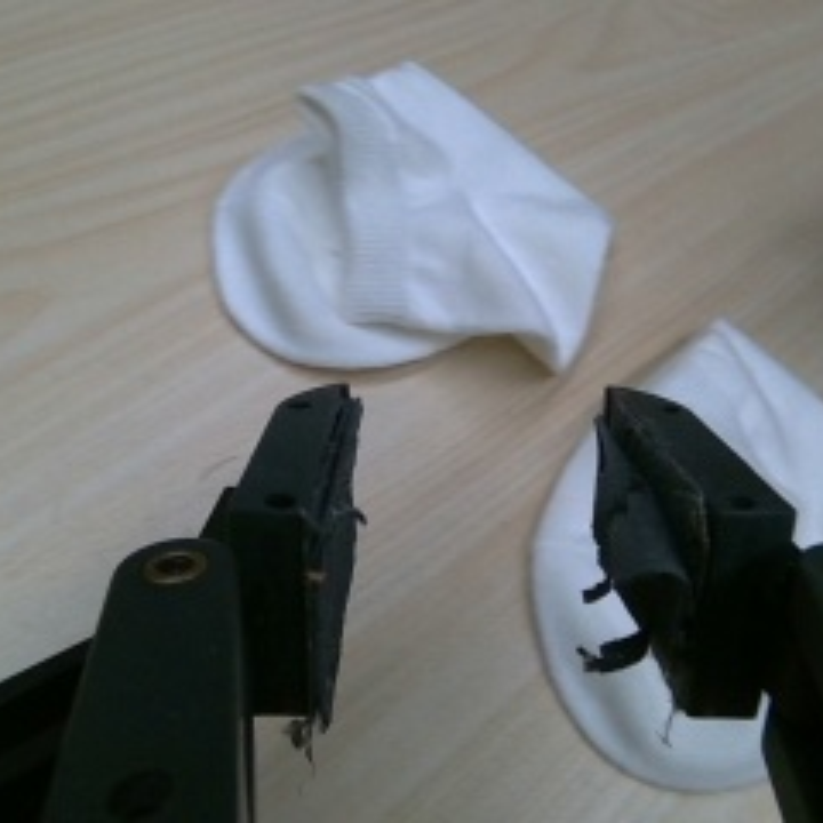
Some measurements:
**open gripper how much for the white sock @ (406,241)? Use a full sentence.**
The span of the white sock @ (406,241) from edge to edge is 10.3 centimeters.

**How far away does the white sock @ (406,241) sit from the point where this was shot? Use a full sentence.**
The white sock @ (406,241) has a depth from the camera of 18.0 centimeters.

